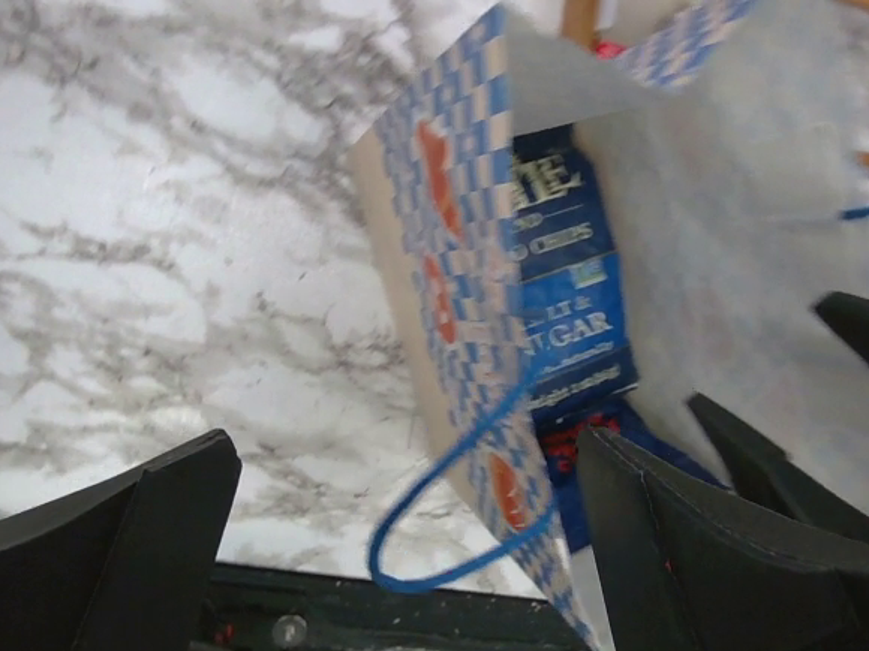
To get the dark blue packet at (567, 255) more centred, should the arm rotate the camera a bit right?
yes
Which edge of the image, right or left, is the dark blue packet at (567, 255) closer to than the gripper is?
right
